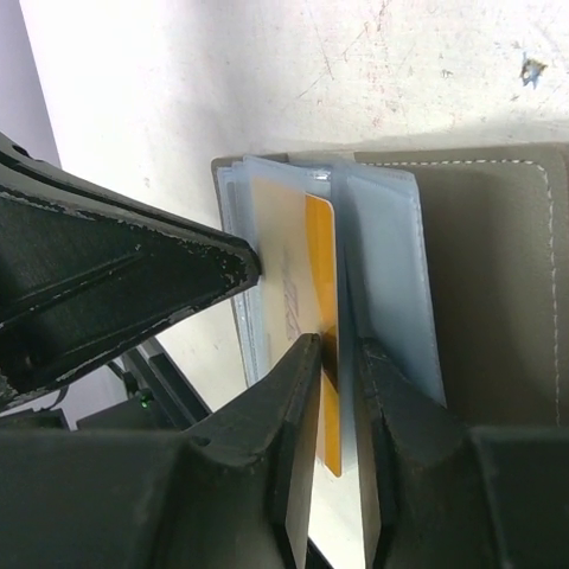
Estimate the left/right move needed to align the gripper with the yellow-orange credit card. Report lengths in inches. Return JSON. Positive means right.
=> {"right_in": -0.4}
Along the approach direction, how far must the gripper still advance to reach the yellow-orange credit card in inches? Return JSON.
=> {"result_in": 1.1}
